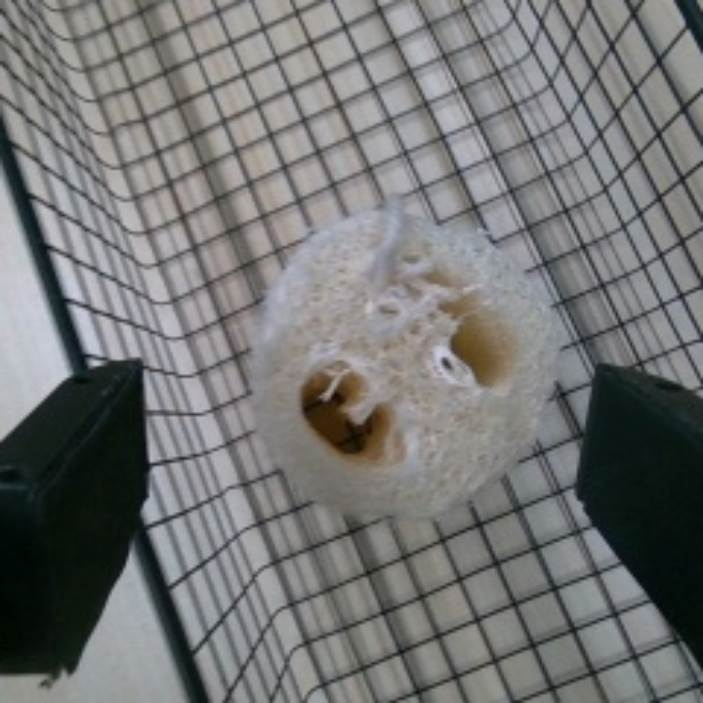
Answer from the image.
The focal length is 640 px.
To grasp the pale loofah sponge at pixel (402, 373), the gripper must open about 5.7 cm.
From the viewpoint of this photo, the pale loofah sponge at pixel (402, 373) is 12.5 cm away.
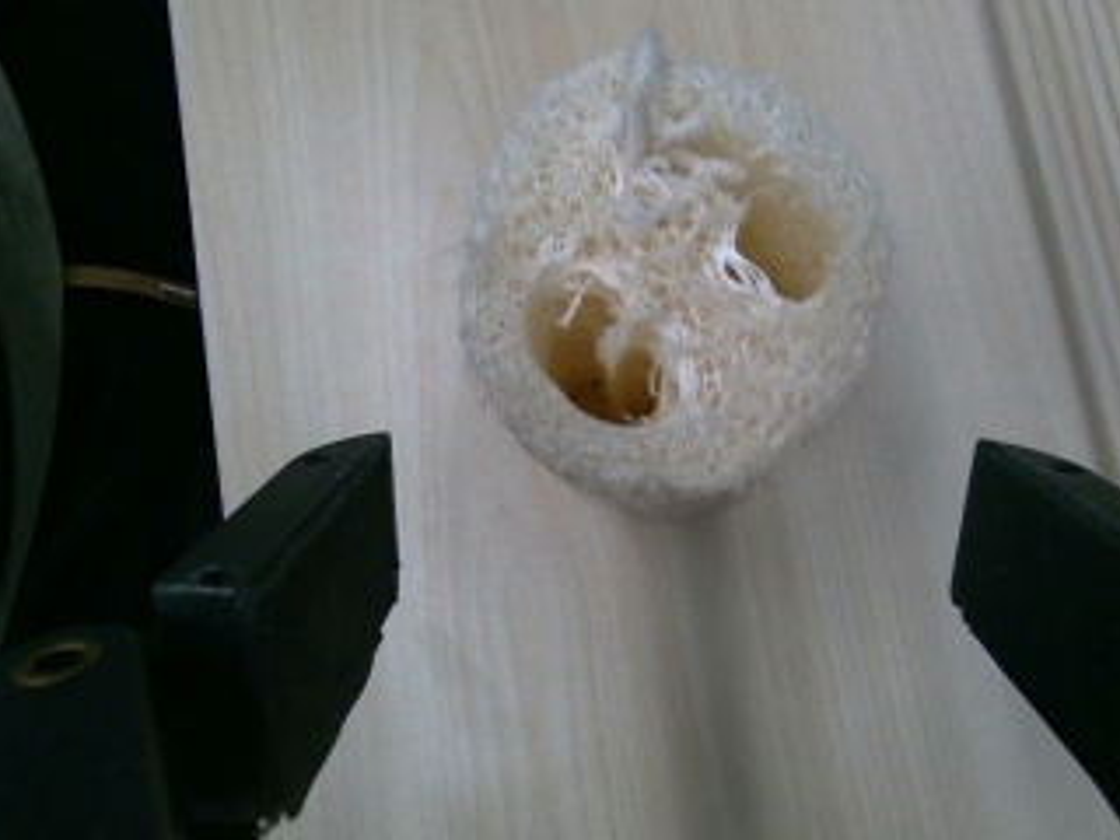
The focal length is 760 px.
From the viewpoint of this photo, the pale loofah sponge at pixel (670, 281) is 10.1 cm away.
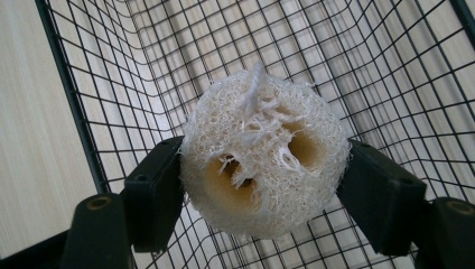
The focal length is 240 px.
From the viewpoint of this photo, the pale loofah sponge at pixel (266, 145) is 7.9 cm away.
